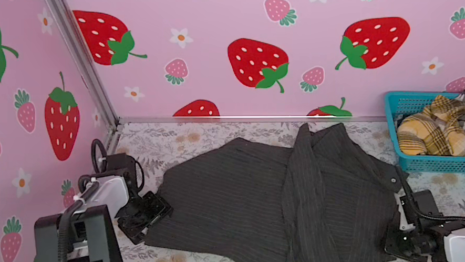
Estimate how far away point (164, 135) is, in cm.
119.5
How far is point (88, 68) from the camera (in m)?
1.081
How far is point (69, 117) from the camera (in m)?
1.024
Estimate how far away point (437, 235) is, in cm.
66.7
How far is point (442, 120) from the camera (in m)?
1.117
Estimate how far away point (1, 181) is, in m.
0.796
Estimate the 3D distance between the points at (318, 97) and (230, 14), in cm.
37.1
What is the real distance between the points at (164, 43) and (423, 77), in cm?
76.0
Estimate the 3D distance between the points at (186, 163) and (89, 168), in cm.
28.0
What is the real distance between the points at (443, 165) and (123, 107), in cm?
98.5
